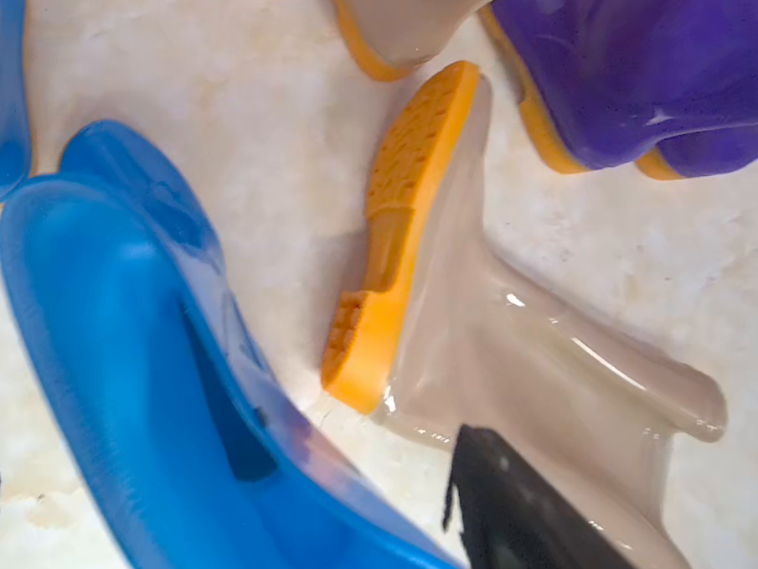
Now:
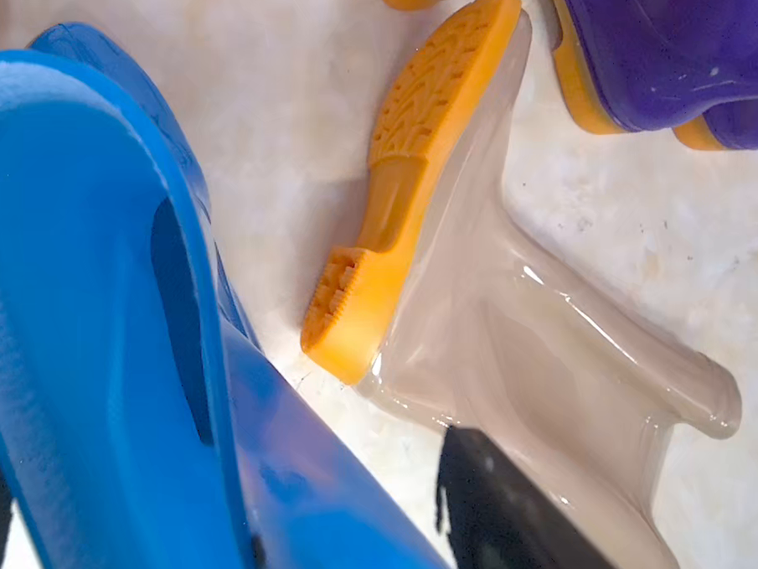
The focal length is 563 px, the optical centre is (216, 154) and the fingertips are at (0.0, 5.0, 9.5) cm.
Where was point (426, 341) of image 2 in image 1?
[430, 368]
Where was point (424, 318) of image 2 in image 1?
[425, 348]
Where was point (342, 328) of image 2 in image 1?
[354, 363]
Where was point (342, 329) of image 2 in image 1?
[355, 364]
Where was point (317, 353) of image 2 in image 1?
[336, 388]
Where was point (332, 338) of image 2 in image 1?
[346, 373]
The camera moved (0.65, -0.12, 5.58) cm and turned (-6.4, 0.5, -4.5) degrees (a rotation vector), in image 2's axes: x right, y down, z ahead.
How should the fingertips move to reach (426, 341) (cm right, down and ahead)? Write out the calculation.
In image 1: (430, 368)
Lens distortion: small, but non-square pixels can throw off triangulation
Estimated depth: about 31.3 cm
Right of the camera: about 11.7 cm
Down from the camera: about 9.7 cm
Offset = (right, down, depth) - fingertips = (11.7, 9.7, 31.3) - (0.0, 5.0, 9.5) = (11.7, 4.7, 21.8) cm
If I closed now, would that point be between the fingertips? no
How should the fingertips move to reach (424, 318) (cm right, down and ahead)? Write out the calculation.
In image 1: (425, 348)
Lens distortion: small, but non-square pixels can throw off triangulation
Estimated depth: about 31.2 cm
Right of the camera: about 11.5 cm
Down from the camera: about 8.5 cm
Offset = (right, down, depth) - fingertips = (11.5, 8.5, 31.2) - (0.0, 5.0, 9.5) = (11.5, 3.5, 21.7) cm
If I closed now, would that point be between the fingertips? no
